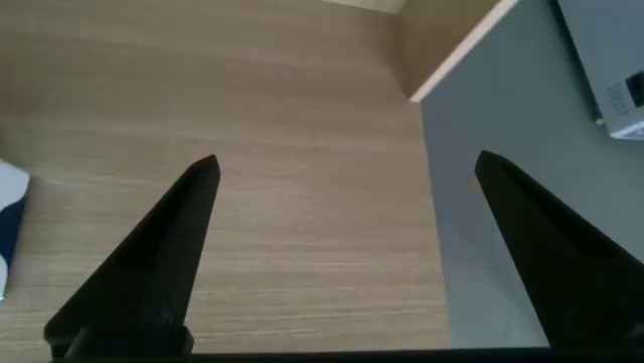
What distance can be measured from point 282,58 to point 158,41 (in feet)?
0.47

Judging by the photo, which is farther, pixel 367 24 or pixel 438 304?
pixel 367 24

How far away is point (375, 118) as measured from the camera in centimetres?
42.6

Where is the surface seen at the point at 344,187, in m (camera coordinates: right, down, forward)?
(0.027, 0.009, 0.383)

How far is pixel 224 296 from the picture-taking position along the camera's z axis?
1.028ft

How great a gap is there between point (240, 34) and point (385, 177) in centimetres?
25.5

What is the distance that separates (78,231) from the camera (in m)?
0.30

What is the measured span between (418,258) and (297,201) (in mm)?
152

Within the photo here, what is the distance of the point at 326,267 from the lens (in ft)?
1.14

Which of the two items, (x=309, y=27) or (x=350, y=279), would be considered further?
(x=309, y=27)

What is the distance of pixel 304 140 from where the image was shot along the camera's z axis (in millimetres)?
389

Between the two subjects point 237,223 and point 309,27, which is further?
point 309,27

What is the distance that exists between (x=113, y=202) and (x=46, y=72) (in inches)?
6.24

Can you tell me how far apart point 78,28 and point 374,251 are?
0.41m

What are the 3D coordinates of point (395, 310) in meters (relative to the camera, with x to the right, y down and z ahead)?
(0.080, 0.139, 0.350)

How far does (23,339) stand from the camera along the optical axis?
0.27 m

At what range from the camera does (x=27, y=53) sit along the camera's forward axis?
0.34 meters

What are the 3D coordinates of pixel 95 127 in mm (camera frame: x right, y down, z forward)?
(-230, -52, 333)

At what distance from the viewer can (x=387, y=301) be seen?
350mm

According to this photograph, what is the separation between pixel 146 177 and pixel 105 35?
0.18 meters

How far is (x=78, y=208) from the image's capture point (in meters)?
0.31
